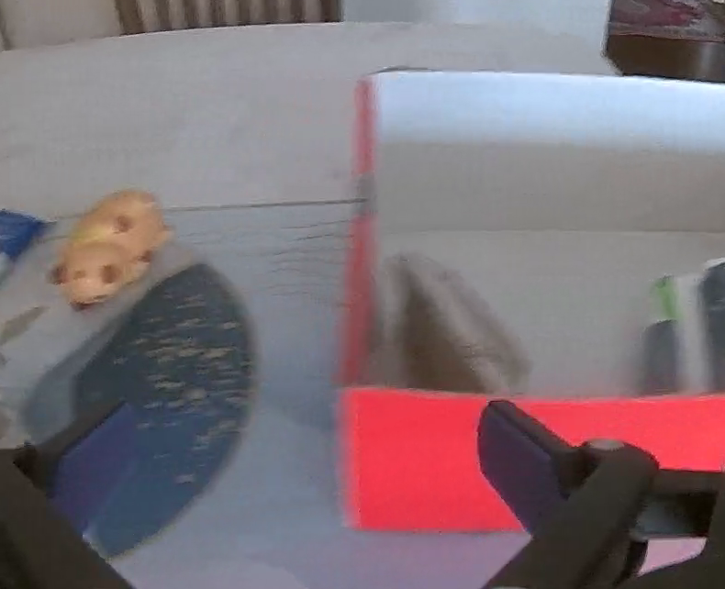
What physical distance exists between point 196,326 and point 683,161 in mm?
311

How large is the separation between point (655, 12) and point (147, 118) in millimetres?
2645

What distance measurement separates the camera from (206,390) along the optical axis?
13.84 inches

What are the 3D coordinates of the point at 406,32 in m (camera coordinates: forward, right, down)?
(0.643, 0.046, -0.258)

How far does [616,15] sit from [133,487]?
274.8cm

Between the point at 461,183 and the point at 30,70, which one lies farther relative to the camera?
the point at 30,70

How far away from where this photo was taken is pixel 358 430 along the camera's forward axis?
233 mm

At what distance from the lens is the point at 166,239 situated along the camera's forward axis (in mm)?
434

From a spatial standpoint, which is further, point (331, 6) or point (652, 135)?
point (331, 6)

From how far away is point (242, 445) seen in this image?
32.8 centimetres

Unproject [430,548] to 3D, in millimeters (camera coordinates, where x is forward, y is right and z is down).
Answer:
(288, 31, 113)

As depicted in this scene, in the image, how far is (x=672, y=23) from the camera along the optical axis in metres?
2.46

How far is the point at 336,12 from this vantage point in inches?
47.69

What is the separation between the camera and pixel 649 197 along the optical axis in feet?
1.34

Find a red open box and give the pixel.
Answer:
[723, 423]

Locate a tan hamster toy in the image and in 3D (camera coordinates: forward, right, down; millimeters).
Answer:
[109,250], at (374, -145, -25)

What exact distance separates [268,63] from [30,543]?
0.59 meters

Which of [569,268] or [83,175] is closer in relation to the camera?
[569,268]

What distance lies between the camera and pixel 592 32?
52.65 inches
